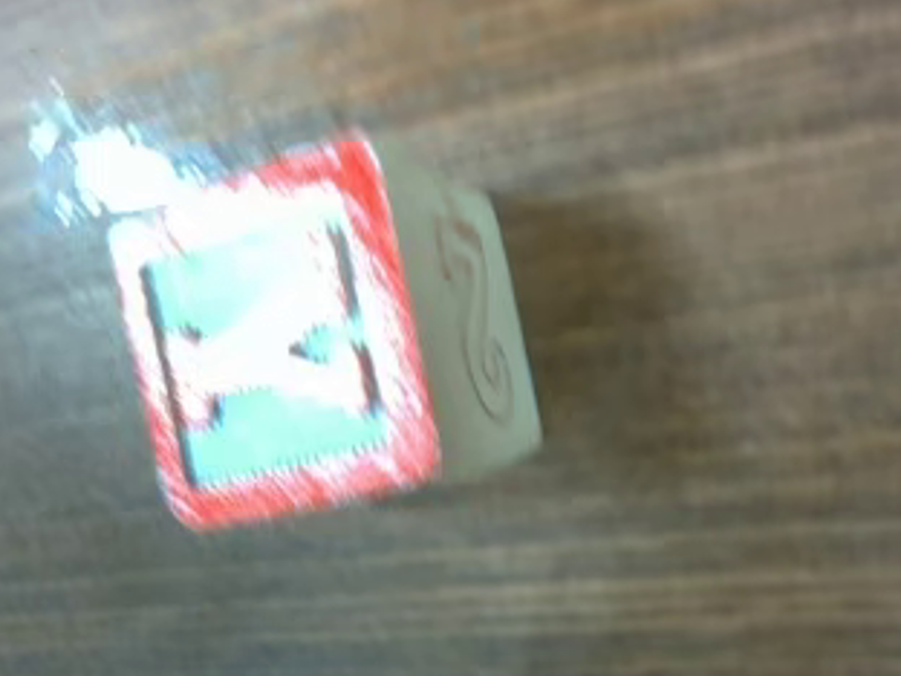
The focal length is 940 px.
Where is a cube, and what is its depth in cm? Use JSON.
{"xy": [316, 278], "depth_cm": 7.7}
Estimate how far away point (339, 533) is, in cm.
11.8
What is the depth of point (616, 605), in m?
0.11
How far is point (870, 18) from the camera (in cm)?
9.1
